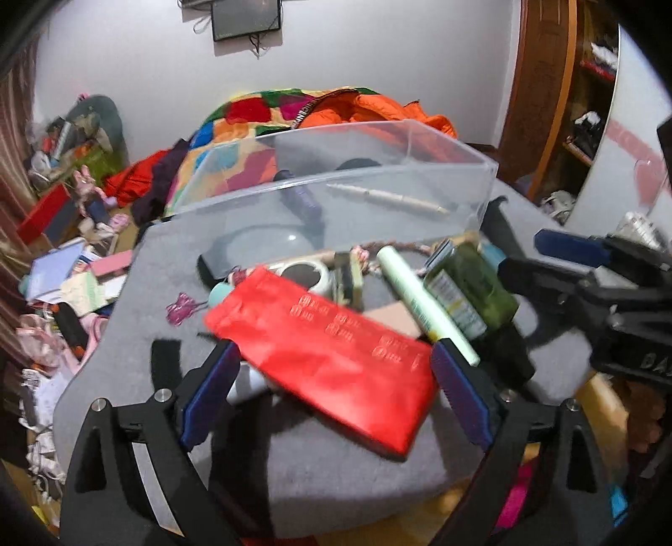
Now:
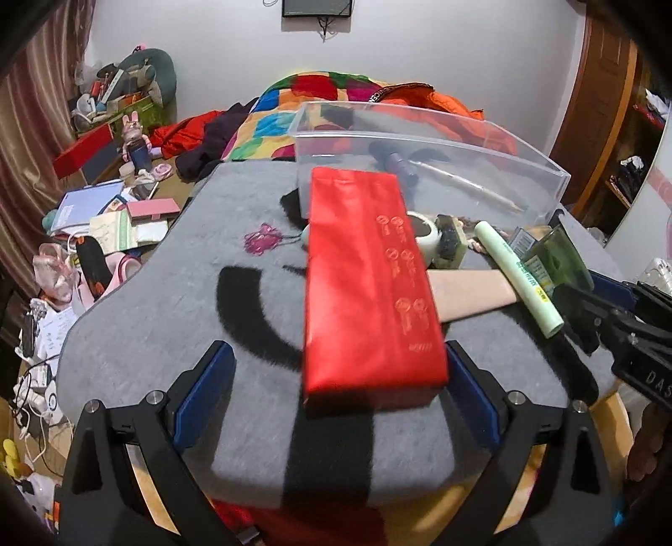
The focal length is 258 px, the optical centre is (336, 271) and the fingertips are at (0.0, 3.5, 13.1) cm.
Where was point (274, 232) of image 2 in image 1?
[188, 301]
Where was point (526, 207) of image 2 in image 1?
[456, 207]
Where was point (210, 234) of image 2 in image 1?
[142, 309]
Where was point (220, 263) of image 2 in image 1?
[150, 337]
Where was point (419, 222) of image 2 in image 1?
[310, 270]
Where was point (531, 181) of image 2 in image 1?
[457, 178]
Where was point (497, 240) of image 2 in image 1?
[398, 271]
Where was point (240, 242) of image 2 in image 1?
[164, 314]
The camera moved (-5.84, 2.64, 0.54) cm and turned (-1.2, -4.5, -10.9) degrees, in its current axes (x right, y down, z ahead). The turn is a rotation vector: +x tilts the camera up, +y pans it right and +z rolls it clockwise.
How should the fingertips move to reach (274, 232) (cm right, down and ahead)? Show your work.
In image 1: (188, 301)
Lens distortion: too large to triangulate
Depth ≈ 18.5 cm
Right of the camera = (x - centre x) × depth / focal length = (274 - 336) × 18.5 / 258 = -4.4 cm
Down from the camera = (y - centre y) × depth / focal length = (232 - 271) × 18.5 / 258 = -2.8 cm
From the fingertips = (right, down, depth) - fingertips = (-4.4, -2.8, 18.5) - (0.0, 3.5, 13.1) = (-4.4, -6.3, 5.4) cm
Would the fingertips close on that exact spot? no
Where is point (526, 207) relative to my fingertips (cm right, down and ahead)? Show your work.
In image 1: (456, 207)
Lens distortion: too large to triangulate
Depth ≈ 19.2 cm
Right of the camera ≈ 18.2 cm
Down from the camera ≈ -6.1 cm
From the fingertips = (right, down, depth) - fingertips = (18.2, -6.1, 19.2) - (0.0, 3.5, 13.1) = (18.2, -9.6, 6.1) cm
Would the fingertips close on that exact spot? no
